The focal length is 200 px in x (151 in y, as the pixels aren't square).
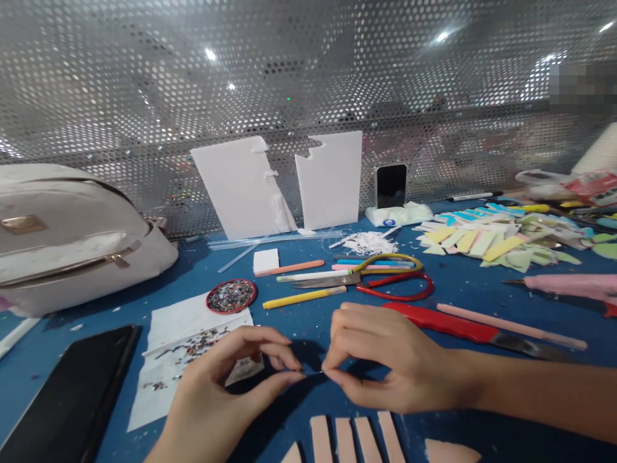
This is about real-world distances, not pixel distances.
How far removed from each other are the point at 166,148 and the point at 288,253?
34.9cm

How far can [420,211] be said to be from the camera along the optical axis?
46.5 centimetres

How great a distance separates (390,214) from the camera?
1.498 feet

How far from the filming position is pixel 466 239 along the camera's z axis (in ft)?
1.139

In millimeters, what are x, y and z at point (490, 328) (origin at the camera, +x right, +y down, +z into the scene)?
(198, 139, 226)

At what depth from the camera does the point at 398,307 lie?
26.5 centimetres

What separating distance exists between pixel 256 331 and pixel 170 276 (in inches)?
11.62

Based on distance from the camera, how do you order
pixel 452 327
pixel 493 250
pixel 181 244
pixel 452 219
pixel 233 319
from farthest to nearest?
pixel 181 244 → pixel 452 219 → pixel 493 250 → pixel 233 319 → pixel 452 327

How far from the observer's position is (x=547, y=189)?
0.471 metres

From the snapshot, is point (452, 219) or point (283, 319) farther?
point (452, 219)

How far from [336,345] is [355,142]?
16.80 inches

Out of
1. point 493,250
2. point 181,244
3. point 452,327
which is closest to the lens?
point 452,327

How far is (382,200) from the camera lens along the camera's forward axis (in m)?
0.690

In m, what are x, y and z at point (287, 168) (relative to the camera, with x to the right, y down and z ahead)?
(-0.046, -0.186, 0.436)

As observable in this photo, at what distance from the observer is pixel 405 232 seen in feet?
1.411

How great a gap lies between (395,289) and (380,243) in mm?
124

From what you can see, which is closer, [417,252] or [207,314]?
[207,314]

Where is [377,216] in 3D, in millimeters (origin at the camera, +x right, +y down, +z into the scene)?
(156, -46, 459)

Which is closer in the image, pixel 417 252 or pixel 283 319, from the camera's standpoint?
pixel 283 319

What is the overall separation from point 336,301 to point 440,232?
10.35 inches

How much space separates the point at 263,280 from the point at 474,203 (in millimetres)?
592

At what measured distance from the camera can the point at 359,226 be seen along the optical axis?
1.557ft

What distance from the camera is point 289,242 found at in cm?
42.8
